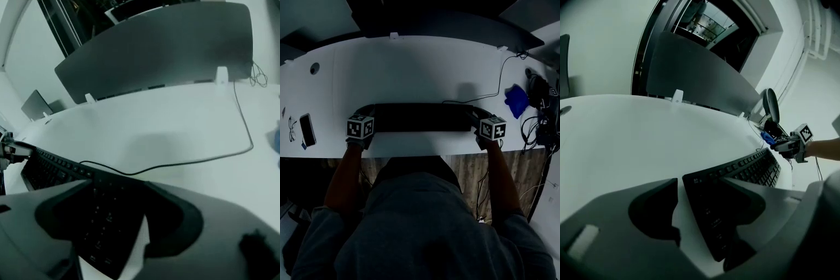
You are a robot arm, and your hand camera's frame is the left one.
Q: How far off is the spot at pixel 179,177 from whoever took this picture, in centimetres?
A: 14.8 centimetres
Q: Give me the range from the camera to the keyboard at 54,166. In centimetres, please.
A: 17.9 centimetres
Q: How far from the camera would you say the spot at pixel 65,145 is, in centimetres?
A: 28.1 centimetres
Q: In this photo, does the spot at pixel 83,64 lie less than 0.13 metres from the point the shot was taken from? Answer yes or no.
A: no
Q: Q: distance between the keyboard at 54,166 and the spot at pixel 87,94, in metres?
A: 0.387 metres
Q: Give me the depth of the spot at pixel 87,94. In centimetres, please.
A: 42.3 centimetres
